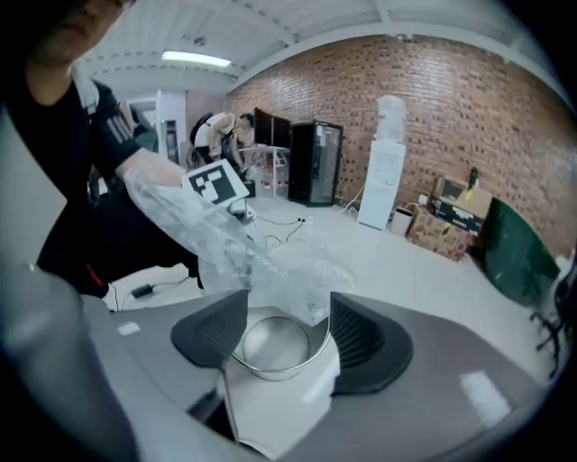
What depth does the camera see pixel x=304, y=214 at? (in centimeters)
~154.5 cm

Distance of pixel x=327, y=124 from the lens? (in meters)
~1.347 m

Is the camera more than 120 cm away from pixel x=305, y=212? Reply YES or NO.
YES

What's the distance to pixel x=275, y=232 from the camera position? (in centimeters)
~114.8 cm

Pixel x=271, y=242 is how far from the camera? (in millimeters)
~1004 mm

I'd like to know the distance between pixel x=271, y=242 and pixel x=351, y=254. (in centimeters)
~58.4 cm

